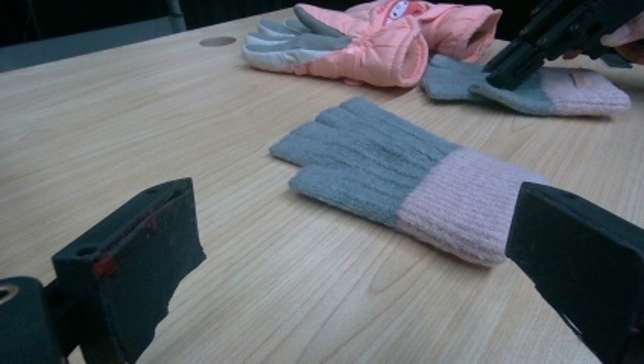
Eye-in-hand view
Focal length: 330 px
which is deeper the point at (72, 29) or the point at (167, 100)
As for the point at (72, 29) and the point at (167, 100), the farther away is the point at (72, 29).

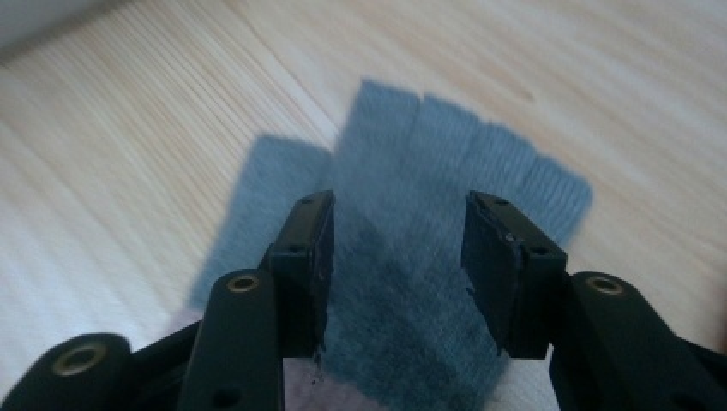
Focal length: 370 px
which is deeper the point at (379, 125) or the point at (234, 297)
As for the point at (379, 125) and the point at (234, 297), the farther away is the point at (379, 125).

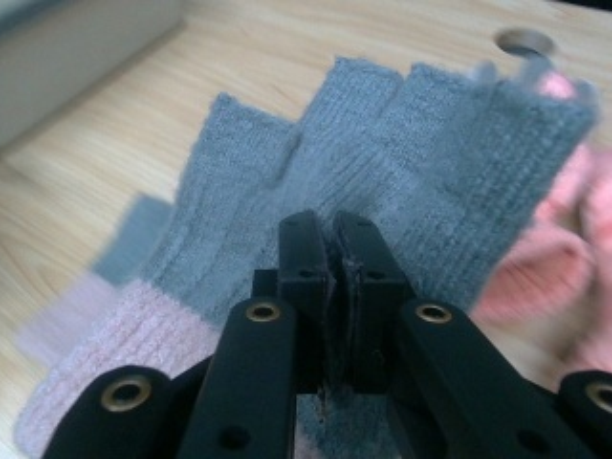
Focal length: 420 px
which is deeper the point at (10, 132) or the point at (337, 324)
As for the point at (10, 132) and the point at (337, 324), the farther away is the point at (10, 132).

